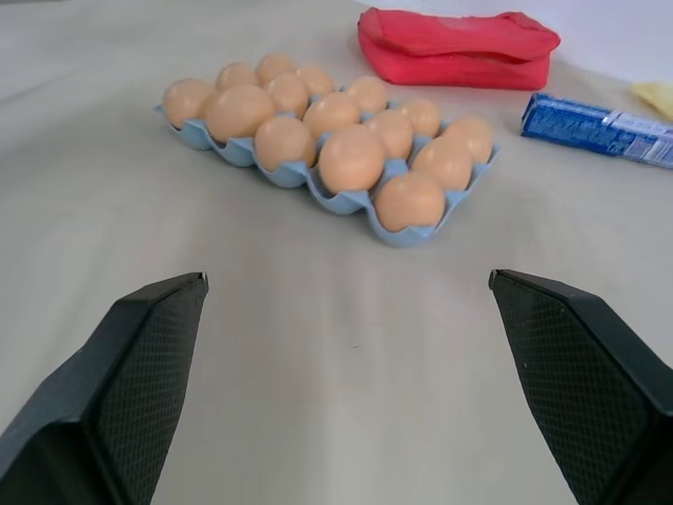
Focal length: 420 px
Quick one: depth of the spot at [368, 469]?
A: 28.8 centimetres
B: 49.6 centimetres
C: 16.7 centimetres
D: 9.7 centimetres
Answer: C
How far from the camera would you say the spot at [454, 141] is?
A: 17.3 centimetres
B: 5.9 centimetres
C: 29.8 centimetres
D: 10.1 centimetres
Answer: C
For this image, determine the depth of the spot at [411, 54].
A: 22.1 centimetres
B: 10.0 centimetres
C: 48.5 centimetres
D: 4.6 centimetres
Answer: C
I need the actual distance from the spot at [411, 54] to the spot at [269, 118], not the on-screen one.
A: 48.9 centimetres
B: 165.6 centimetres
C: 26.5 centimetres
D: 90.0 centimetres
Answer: C
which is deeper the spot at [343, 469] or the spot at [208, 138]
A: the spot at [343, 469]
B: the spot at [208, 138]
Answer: B
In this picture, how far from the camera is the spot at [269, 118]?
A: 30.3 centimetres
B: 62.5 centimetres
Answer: A
